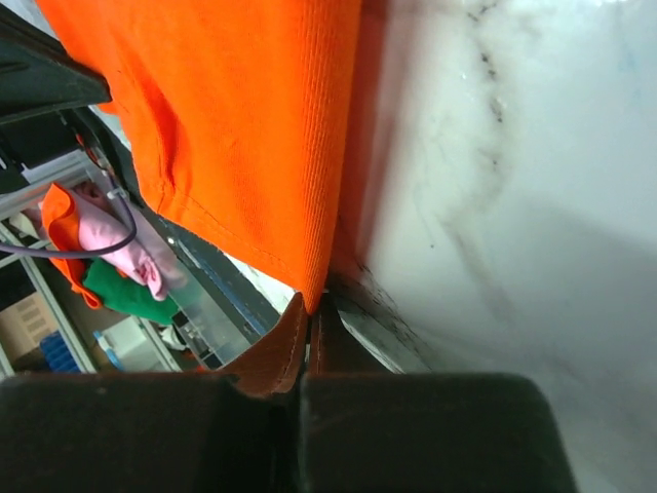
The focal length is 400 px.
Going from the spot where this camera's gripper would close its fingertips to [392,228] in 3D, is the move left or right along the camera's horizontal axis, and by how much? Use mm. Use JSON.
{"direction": "right", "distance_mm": 20}

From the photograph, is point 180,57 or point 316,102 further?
point 180,57

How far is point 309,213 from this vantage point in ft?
0.30

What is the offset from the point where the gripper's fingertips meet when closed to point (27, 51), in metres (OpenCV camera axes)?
(-0.136, -0.111, 0.037)

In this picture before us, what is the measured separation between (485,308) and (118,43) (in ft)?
0.48

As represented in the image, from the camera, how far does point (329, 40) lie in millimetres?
65

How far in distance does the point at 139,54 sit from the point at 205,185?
48mm

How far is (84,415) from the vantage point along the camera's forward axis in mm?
32

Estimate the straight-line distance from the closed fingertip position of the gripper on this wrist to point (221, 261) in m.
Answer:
0.13

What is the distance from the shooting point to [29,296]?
7.445 ft

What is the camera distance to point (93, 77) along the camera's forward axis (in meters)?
0.20

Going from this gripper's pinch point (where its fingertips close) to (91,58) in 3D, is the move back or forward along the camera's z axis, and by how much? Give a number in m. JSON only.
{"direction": "forward", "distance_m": 0.044}

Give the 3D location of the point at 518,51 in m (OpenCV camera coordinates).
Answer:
(0.023, -0.025, 0.050)

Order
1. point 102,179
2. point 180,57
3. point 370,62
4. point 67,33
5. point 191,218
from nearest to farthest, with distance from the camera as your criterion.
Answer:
point 370,62 < point 180,57 < point 191,218 < point 67,33 < point 102,179

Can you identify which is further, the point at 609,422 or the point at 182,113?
the point at 182,113

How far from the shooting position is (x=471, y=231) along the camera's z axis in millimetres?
73

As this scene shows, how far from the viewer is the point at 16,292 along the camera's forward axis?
90.75 inches

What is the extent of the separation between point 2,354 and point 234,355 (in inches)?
86.74

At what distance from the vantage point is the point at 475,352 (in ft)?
0.31

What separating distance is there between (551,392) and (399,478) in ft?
0.22

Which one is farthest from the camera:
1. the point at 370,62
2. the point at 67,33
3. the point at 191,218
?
the point at 67,33

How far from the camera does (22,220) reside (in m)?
2.12

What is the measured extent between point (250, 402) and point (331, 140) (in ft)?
0.17

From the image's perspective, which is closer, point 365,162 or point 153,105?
point 365,162

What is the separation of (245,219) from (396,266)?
0.06 meters

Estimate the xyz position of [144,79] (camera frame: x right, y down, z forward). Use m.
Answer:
(-0.066, -0.060, 0.141)

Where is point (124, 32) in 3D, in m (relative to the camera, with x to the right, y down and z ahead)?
(-0.069, -0.072, 0.132)
